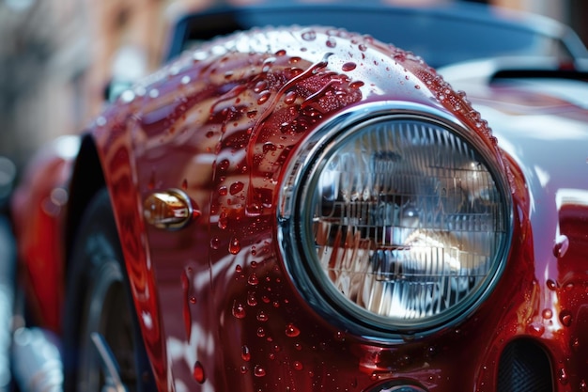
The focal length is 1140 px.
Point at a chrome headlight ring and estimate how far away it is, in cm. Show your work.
Position in the image: (394, 221)
Endpoints: (389, 339), (400, 102)
Size in pixels = sqrt((400 - 389)**2 + (339 - 102)**2) = 237 px
True size ~ 19.5 cm
Distance = focal length * true size / size in pixels = 1140 * 19.5 / 237 = 93.8 cm
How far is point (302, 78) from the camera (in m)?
0.989
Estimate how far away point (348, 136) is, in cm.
94.1
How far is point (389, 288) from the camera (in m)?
0.934
